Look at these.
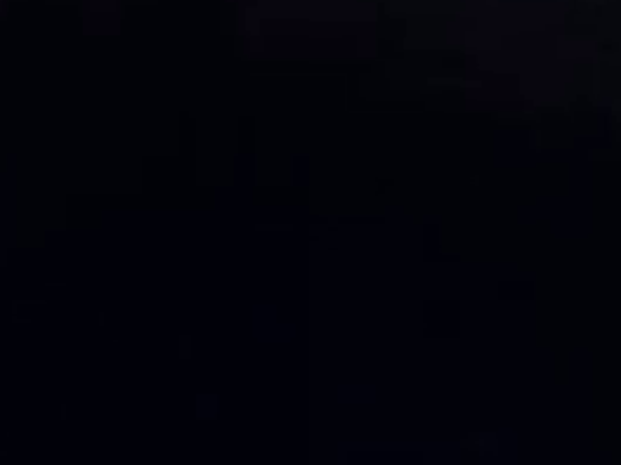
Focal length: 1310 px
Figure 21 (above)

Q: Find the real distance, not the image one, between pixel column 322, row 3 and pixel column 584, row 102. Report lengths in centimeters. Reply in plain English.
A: As the crow flies, pixel column 322, row 3 to pixel column 584, row 102 is 16.4 cm.
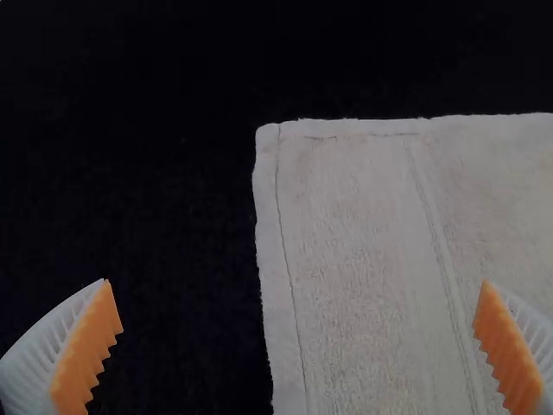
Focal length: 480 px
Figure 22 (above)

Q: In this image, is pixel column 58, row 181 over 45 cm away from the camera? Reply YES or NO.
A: NO
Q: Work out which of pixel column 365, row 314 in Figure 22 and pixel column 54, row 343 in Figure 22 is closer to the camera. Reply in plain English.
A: Of pixel column 54, row 343 in Figure 22 and pixel column 365, row 314 in Figure 22, the one nearer the lens is pixel column 54, row 343 in Figure 22.
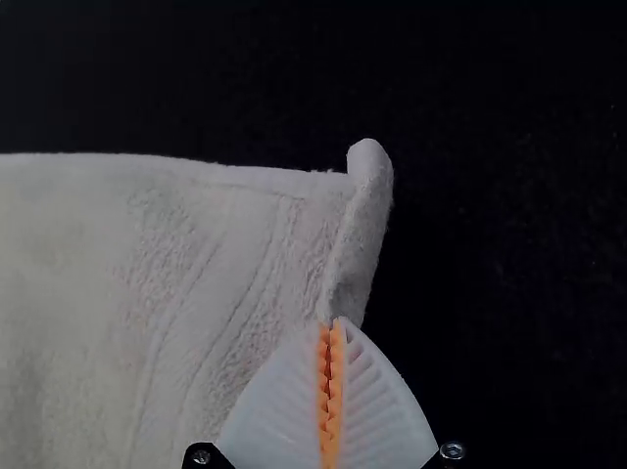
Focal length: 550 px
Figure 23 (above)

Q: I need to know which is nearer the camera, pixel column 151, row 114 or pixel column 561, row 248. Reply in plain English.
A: When pixel column 151, row 114 and pixel column 561, row 248 are compared by distance to the camera, the closer is pixel column 561, row 248.
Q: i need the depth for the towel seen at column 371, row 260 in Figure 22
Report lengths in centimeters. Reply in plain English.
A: The distance from the camera to the towel seen at column 371, row 260 in Figure 22 is 21.0 cm.
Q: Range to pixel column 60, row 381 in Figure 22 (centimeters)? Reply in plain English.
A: The photo places pixel column 60, row 381 in Figure 22 at a depth of 8.3 cm.
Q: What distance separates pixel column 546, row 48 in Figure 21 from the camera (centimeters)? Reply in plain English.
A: Looking through the camera, pixel column 546, row 48 in Figure 21 is about 75.1 cm away.
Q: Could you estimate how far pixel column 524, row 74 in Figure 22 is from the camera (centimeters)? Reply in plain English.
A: The camera is separated from pixel column 524, row 74 in Figure 22 by 27.1 cm.
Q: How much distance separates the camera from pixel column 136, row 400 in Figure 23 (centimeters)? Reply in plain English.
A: The photo places pixel column 136, row 400 in Figure 23 at a depth of 14.8 cm.
